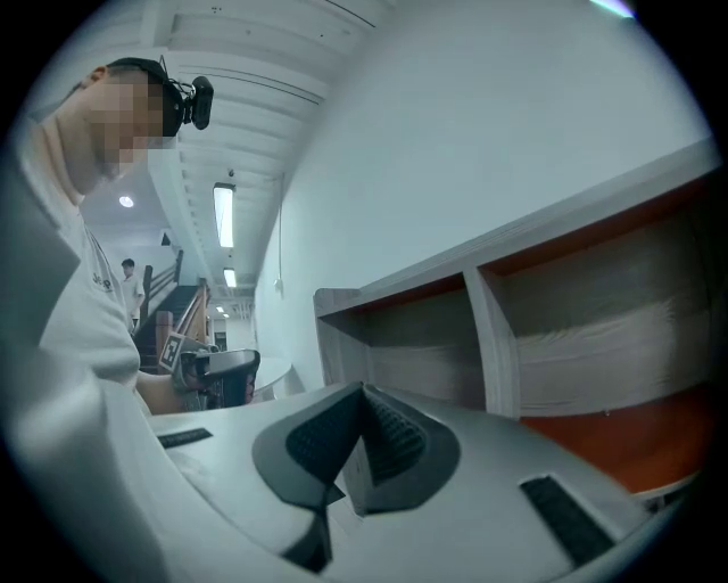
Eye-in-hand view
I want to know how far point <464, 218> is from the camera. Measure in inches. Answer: 9.5
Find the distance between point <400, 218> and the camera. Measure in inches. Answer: 13.7
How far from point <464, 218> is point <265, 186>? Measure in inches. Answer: 77.1
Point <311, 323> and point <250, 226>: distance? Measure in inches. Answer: 81.8
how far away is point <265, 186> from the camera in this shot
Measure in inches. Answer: 58.6
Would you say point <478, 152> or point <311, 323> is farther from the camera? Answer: point <311, 323>
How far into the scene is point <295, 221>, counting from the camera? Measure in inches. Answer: 39.8
